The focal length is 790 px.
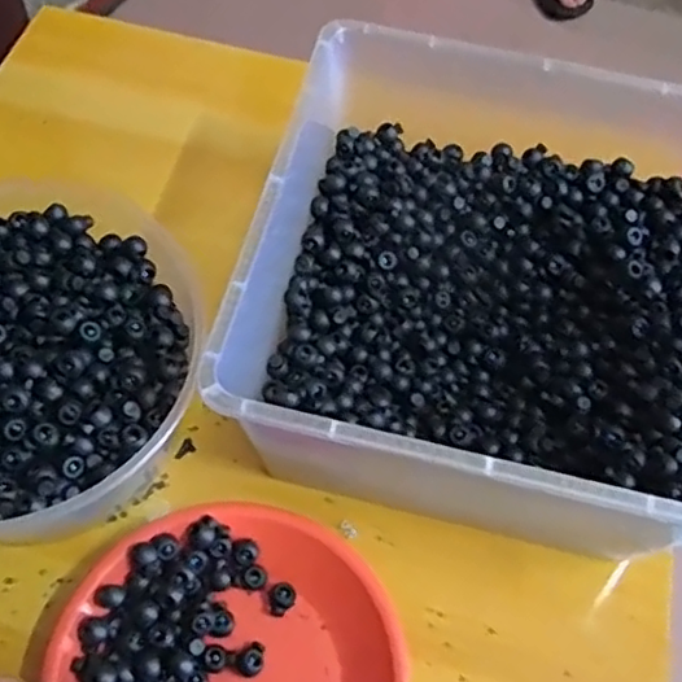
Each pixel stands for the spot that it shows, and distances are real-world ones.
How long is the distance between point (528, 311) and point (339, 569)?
0.22 meters

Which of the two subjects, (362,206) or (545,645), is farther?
(362,206)

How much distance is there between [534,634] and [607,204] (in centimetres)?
28.6

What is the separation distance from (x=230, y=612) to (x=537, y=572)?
19.3 centimetres

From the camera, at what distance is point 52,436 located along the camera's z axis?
43.0 centimetres

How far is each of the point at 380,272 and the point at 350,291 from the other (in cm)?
2.4

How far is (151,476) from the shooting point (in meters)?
0.51

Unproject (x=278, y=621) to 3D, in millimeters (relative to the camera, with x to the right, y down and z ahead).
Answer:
(-37, 168, 468)

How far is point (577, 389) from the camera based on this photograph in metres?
0.51

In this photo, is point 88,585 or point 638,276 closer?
point 88,585

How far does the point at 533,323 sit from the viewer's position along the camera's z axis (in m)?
0.55

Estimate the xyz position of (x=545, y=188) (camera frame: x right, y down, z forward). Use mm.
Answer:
(142, -104, 553)

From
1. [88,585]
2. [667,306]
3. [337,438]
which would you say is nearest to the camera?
[337,438]

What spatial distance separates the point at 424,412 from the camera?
52.4cm

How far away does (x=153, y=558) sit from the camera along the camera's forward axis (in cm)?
45.6

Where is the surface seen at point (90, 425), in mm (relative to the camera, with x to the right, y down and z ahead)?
(-140, 48, 437)

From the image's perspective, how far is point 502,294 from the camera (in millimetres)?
546

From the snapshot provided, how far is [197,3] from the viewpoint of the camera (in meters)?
1.49

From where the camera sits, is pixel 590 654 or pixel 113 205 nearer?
pixel 590 654

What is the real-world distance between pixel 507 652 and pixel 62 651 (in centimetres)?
25.4

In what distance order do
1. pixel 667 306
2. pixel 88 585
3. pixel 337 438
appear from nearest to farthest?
pixel 337 438 < pixel 88 585 < pixel 667 306

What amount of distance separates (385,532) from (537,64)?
0.32 m

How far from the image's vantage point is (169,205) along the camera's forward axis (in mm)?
611
